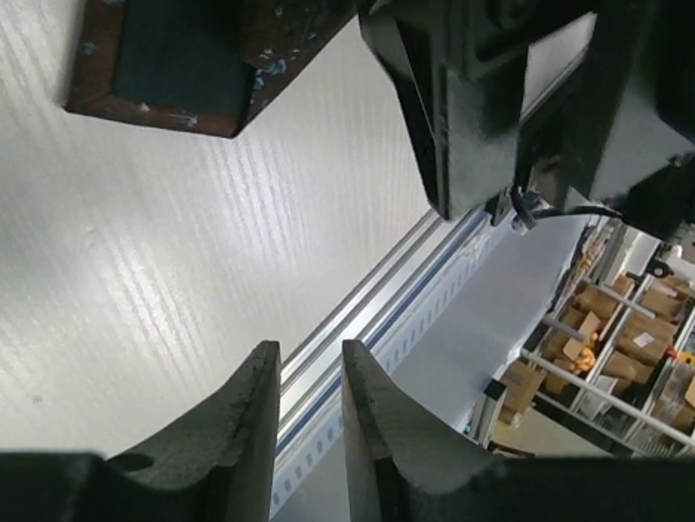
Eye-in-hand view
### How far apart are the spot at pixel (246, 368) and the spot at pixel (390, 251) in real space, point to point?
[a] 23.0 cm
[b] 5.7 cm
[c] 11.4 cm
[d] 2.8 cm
[a] 23.0 cm

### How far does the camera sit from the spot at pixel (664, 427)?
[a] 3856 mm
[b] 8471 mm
[a] 3856 mm

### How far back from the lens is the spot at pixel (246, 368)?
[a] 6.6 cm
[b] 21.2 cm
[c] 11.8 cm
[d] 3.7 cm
[c] 11.8 cm

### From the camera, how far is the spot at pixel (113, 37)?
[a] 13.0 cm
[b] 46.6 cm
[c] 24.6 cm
[a] 13.0 cm

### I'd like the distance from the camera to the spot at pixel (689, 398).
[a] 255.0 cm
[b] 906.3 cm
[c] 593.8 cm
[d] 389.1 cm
[d] 389.1 cm

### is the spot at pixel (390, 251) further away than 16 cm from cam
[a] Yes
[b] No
[a] Yes

